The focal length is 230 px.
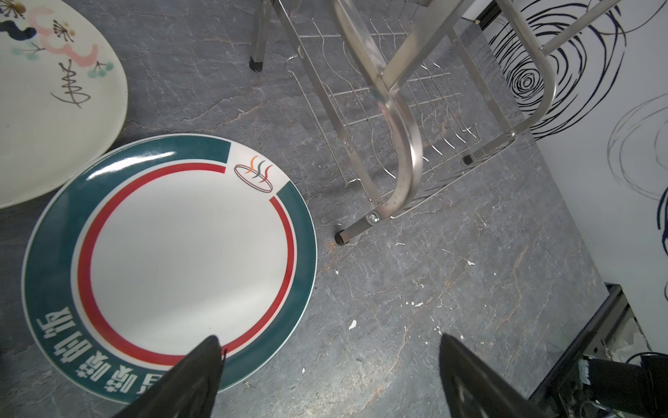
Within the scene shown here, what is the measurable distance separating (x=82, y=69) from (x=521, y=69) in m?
0.89

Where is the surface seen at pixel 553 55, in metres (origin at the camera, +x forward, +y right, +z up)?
(0.581, 0.549, 0.363)

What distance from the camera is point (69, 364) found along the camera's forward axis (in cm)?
14.6

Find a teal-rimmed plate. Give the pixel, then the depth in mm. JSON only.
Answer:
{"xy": [181, 253], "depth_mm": 205}

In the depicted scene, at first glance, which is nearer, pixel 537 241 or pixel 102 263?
pixel 102 263

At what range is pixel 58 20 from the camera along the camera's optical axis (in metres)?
0.20

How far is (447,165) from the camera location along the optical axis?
0.40 metres

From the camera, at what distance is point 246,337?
0.20m

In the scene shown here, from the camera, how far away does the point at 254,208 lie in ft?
0.78

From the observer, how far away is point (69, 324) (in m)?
0.15

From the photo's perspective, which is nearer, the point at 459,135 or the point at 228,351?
the point at 228,351

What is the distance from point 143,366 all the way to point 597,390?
59.8cm

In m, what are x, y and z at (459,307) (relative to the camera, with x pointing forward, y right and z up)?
(0.324, 0.177, -0.123)

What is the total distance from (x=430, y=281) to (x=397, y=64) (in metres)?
0.26

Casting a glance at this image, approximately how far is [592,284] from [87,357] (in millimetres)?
803

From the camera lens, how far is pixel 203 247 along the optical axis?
0.21m

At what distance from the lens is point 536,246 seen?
45.1 centimetres

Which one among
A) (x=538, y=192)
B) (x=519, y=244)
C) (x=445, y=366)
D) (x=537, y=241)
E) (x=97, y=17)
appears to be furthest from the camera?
(x=538, y=192)
